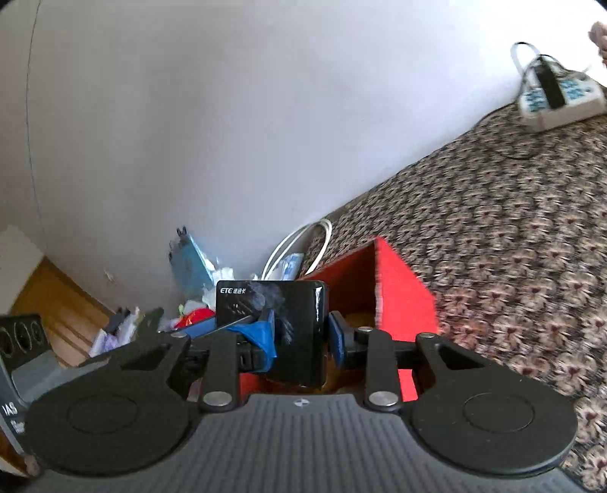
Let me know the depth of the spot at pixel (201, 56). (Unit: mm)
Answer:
491 millimetres
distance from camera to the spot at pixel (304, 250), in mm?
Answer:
754 millimetres
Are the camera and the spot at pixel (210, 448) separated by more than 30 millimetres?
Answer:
Yes
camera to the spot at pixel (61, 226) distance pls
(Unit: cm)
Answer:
123 centimetres
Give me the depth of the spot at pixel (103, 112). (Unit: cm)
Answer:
64 centimetres
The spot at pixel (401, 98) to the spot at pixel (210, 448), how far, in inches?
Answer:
23 inches
